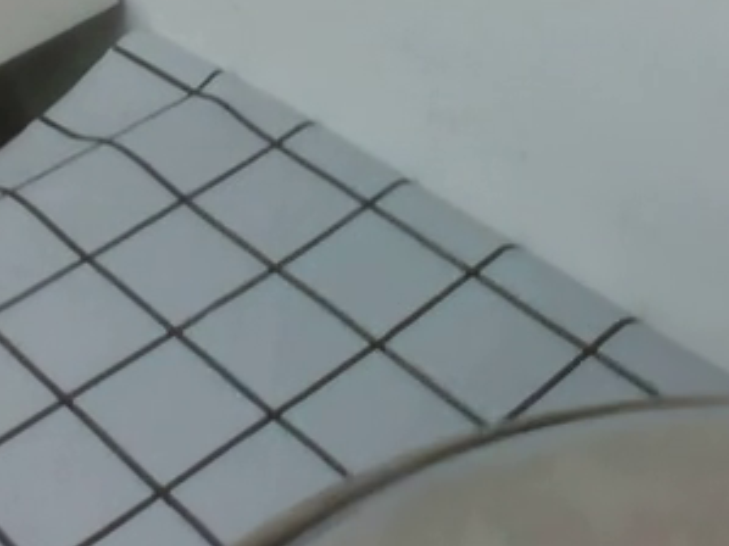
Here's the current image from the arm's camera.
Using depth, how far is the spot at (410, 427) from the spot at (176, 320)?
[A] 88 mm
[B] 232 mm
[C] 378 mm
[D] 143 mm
[A] 88 mm
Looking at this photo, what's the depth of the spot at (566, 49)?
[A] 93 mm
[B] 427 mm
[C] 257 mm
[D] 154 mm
[B] 427 mm
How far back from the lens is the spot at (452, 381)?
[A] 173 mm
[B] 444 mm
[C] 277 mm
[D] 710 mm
[B] 444 mm
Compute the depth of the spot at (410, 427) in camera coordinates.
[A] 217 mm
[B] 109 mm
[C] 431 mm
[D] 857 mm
[C] 431 mm
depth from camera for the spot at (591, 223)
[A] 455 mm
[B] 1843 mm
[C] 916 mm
[A] 455 mm
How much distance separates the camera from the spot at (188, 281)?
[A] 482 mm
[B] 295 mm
[A] 482 mm
